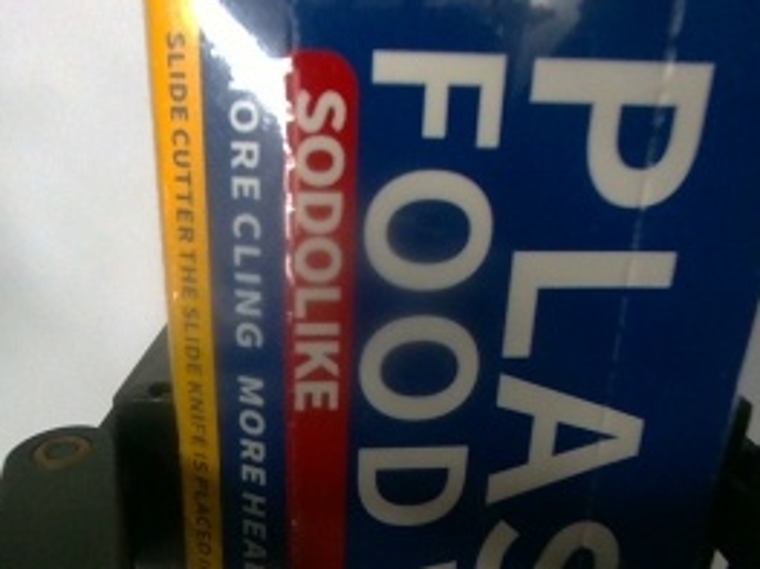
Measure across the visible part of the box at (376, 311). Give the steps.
Real size ≈ 5.7 cm
Opposite edges: (171, 311), (752, 311)
Size in the image = 752 − 171 = 581 px
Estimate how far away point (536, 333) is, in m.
0.061
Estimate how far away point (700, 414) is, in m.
0.065
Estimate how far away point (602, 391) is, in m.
0.064
